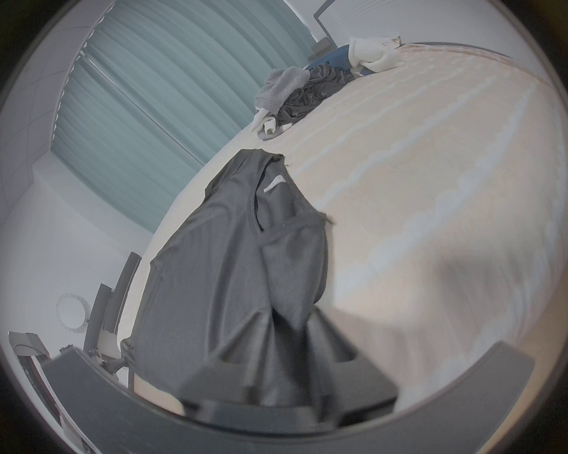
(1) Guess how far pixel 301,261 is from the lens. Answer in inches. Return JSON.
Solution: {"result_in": 4.8}
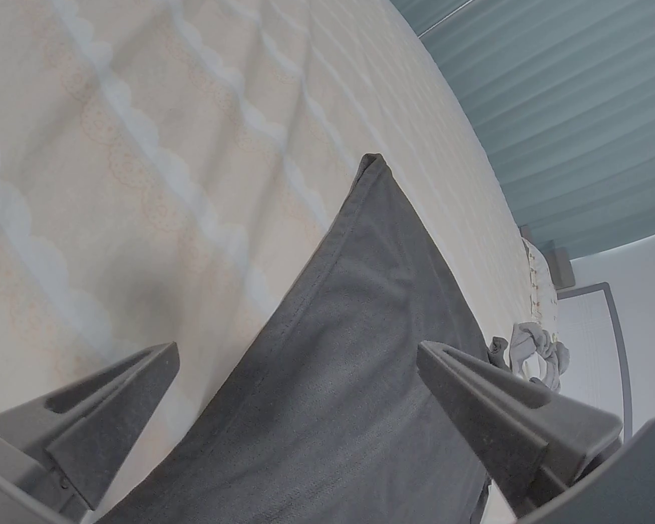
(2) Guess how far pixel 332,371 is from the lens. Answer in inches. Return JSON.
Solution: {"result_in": 6.6}
